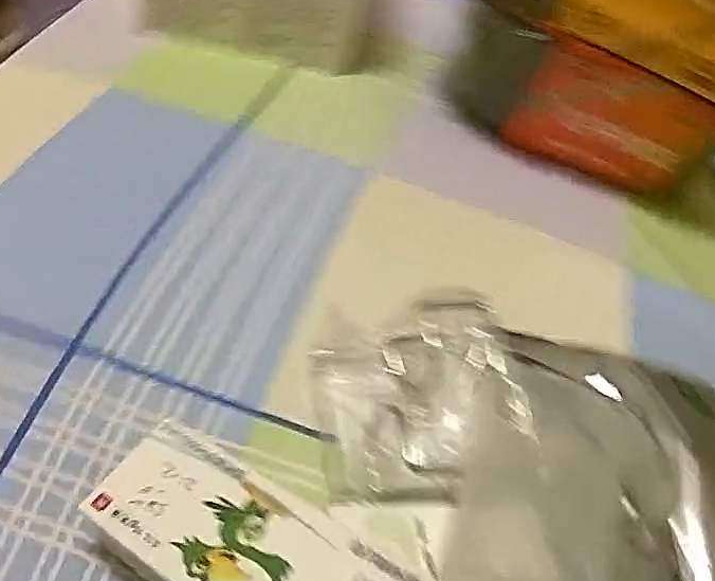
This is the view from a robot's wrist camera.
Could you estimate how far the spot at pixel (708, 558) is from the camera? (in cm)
19.8 cm

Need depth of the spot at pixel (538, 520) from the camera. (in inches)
8.4 in

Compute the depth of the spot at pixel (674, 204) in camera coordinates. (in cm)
48.5 cm

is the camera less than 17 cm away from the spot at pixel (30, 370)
No

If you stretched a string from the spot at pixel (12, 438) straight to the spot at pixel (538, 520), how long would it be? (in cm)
17.0 cm

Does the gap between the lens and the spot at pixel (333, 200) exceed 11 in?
Yes

